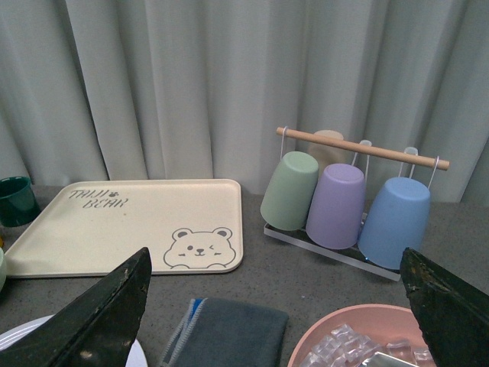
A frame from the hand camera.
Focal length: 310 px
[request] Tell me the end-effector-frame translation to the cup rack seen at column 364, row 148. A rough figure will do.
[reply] Right 18 centimetres, down 12 centimetres, forward 38 centimetres
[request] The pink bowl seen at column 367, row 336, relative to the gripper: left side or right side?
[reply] Right
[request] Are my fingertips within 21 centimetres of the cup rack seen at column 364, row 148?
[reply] No
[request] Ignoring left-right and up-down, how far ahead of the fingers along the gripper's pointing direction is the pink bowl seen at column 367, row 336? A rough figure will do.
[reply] Approximately 11 centimetres
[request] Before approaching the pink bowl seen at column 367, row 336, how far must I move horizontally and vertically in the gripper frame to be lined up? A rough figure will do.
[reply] Right 11 centimetres, down 20 centimetres
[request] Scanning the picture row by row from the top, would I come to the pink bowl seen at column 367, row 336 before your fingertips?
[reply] No
